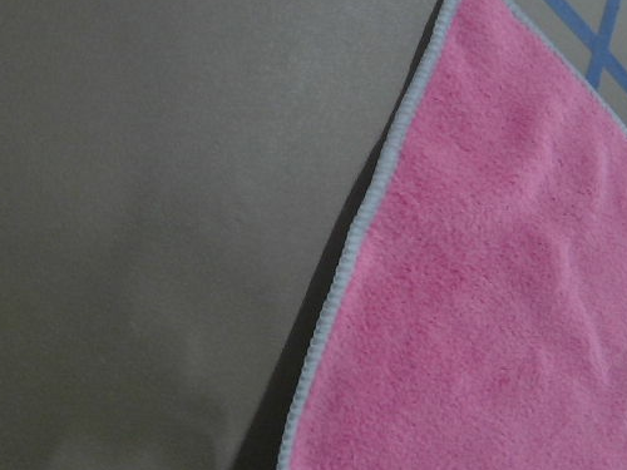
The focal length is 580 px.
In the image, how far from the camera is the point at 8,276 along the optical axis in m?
0.14

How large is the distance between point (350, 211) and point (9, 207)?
0.341 feet

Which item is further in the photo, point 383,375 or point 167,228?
point 383,375

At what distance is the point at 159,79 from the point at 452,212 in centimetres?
11.5

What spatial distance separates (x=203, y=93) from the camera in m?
0.17

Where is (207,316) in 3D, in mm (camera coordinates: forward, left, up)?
(169, 31, -24)

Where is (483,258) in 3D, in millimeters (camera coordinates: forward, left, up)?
(224, -65, -9)

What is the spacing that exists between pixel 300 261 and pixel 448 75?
0.311 feet

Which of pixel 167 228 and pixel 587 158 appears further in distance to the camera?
pixel 587 158

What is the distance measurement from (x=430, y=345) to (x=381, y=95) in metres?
0.09

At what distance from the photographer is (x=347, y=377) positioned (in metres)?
0.19

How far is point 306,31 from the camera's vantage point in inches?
7.46

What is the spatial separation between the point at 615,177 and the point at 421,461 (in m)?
0.17

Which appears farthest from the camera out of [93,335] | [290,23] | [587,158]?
[587,158]

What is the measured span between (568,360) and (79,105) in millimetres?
213

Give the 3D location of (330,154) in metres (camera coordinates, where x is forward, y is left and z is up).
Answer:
(0.194, -0.006, 0.027)

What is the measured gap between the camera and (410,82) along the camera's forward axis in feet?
0.70

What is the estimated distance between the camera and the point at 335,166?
0.638 ft

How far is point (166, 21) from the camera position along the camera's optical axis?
164mm

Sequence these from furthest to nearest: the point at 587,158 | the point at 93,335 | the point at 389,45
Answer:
the point at 587,158 → the point at 389,45 → the point at 93,335

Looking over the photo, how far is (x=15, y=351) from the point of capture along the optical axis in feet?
0.47

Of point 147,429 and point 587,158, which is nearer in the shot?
point 147,429

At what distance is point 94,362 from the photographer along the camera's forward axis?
15.2cm
